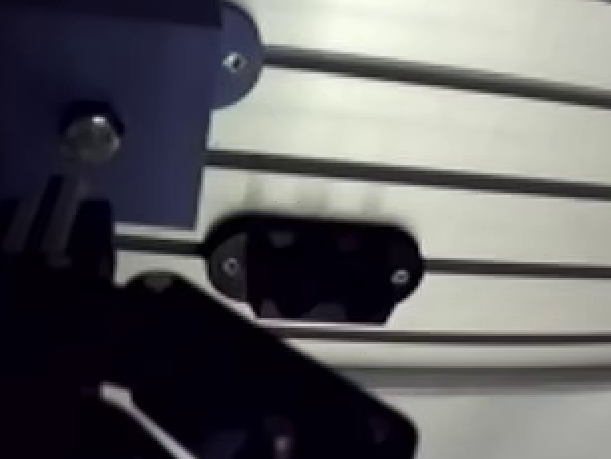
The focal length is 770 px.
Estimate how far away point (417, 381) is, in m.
0.397
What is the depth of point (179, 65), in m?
0.233
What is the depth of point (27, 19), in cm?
22.6
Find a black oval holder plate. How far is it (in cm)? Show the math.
Location: (314, 268)
Edges: (208, 261), (421, 278)
Size in the image = sqrt((421 - 208)**2 + (278 - 261)**2) = 214 px
Real size ~ 10.2 cm
Depth = focal length * real size / size in the image = 770 * 10.2 / 214 = 36.7 cm
